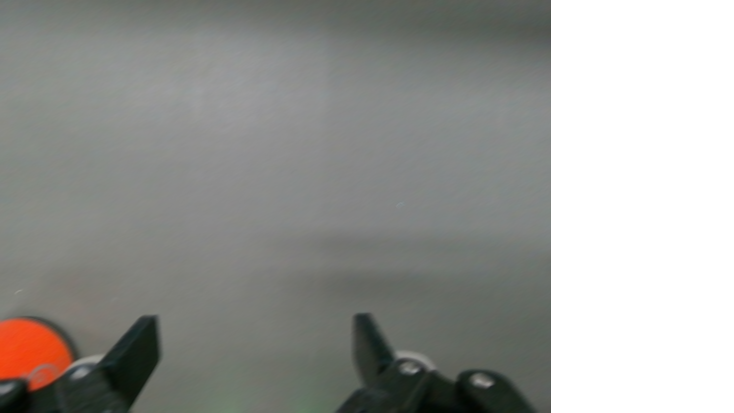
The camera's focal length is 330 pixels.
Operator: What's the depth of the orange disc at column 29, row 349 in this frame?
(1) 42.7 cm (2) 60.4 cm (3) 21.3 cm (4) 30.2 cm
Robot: 2
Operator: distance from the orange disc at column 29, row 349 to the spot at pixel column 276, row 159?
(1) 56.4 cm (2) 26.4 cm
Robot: 1
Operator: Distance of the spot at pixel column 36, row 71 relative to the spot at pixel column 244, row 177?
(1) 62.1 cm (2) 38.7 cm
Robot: 2
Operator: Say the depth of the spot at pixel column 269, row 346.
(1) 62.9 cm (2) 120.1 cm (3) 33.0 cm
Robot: 1
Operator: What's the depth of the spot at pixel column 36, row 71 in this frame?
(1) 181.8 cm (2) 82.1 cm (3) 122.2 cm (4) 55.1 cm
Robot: 4
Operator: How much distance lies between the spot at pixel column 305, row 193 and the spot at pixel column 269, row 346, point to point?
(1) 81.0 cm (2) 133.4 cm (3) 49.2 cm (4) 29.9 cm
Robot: 4
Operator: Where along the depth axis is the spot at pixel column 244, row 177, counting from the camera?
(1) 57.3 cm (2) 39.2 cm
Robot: 1
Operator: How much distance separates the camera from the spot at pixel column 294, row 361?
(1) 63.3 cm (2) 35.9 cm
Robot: 1
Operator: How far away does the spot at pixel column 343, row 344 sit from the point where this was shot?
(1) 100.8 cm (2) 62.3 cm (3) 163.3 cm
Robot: 2
